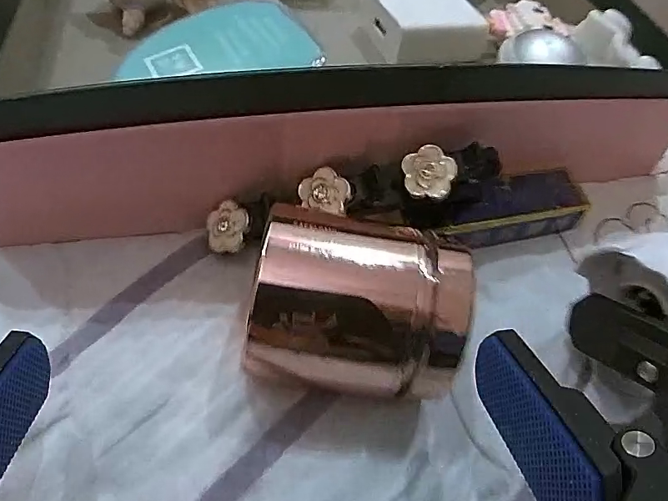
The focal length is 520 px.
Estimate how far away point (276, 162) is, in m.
0.148
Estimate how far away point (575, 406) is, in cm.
7.3
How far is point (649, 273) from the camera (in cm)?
11.1
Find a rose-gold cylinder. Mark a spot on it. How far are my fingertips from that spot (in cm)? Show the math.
Where the fingertips would meet: at (257, 319), depth ≈ 13.1 cm
Rose-gold cylinder: at (356, 306), depth ≈ 11.2 cm
Ahead = object depth - fingertip depth = 11.2 - 13.1 = -1.9 cm
Right of the fingertips ≈ 2.2 cm
Down from the fingertips ≈ -0.8 cm
Total distance = √(ahead² + right² + down²) = √((-1.9)² + 2.2² + (-0.8)²) = 3.0 cm
